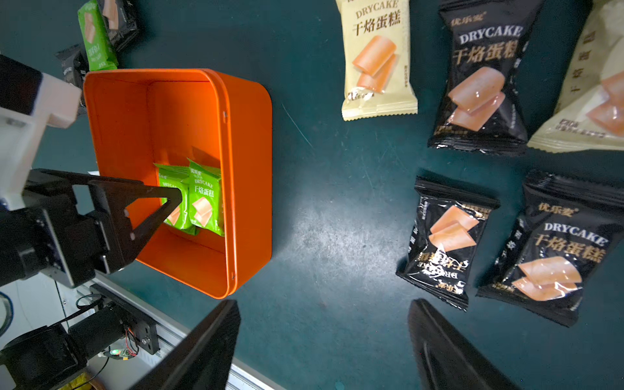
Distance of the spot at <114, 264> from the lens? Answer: 17.0 centimeters
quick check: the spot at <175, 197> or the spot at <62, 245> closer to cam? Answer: The spot at <62, 245>
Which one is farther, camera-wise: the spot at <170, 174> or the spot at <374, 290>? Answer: The spot at <170, 174>
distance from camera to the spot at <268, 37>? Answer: 19.8 centimeters
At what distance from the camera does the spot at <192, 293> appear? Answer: 33.1 centimeters
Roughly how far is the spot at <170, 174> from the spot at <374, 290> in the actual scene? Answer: 25.6 centimeters
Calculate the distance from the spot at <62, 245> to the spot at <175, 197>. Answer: 8.5 centimeters
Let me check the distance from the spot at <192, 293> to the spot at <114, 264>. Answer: 18.8 centimeters
